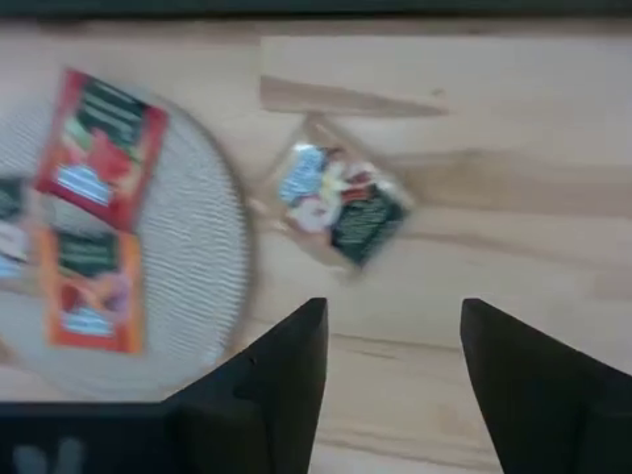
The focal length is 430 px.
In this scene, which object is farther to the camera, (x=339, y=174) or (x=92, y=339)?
(x=92, y=339)

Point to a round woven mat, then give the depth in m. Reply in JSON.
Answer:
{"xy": [202, 263], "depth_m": 0.257}

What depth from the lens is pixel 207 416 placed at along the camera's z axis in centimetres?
4.2

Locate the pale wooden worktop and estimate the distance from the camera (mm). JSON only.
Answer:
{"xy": [590, 198], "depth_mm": 207}

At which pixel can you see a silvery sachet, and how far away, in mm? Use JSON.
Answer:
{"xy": [332, 204], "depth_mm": 241}

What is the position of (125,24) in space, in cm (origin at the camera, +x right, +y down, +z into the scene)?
(-11.1, -12.4, 26.0)

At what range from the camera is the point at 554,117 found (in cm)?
20.7

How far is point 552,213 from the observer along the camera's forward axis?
213mm

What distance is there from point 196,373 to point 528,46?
0.259 meters

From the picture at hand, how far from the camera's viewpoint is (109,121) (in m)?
0.255

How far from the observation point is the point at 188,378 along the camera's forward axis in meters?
0.268

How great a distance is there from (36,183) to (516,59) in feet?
0.937

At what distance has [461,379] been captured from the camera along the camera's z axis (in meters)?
0.237

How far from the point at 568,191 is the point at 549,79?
5.7 centimetres

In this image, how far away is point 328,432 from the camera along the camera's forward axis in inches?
10.33

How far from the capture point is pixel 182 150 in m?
0.252

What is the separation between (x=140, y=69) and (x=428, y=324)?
224 mm

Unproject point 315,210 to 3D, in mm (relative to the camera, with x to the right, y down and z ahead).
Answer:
(0, -15, 244)

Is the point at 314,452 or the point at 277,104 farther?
the point at 314,452

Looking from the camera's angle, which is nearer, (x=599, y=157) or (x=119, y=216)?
(x=599, y=157)
